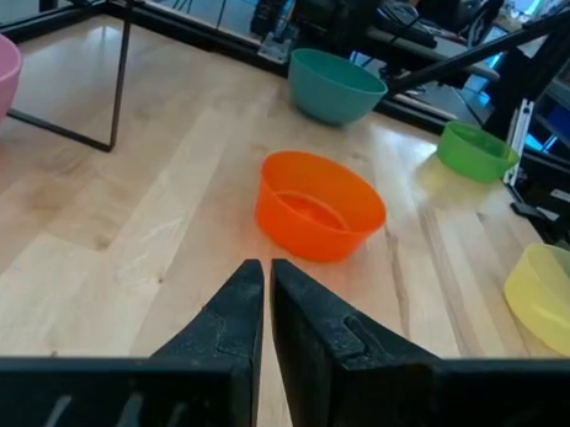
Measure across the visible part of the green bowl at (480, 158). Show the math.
Real size ≈ 10.6 cm
Edges: (441, 137), (507, 170)
Size in the image = √((507 − 441)² + (170 − 137)²) = 74 px
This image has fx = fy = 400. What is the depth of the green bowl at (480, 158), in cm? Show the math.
Depth = focal length × real size / size in the image = 400 × 10.6 / 74 = 57.3 cm
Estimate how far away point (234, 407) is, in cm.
3.7
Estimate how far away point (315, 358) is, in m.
0.067
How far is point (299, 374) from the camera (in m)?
0.076
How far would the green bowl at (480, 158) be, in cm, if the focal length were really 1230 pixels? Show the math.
Depth = focal length × real size / size in the image = 1230 × 10.6 / 74 = 176.2 cm
